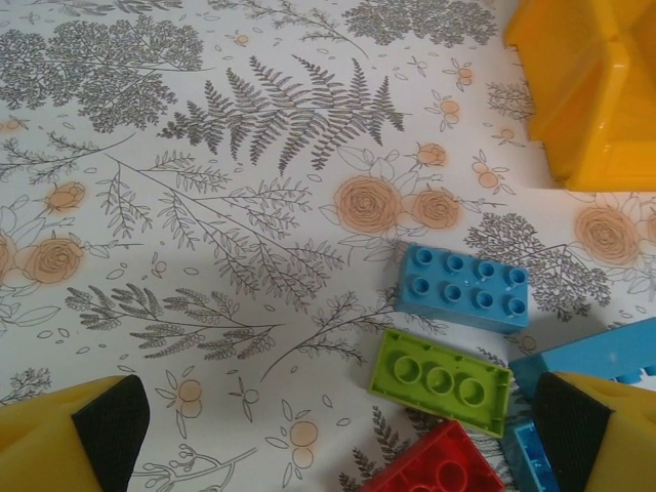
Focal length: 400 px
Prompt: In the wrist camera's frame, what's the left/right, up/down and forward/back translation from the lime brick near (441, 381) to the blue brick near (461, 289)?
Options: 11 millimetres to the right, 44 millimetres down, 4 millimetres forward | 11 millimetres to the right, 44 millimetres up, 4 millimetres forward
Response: 11 millimetres to the right, 44 millimetres up, 4 millimetres forward

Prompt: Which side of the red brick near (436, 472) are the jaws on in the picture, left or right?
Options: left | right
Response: left

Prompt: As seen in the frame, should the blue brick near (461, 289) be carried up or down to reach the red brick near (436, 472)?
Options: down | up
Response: down

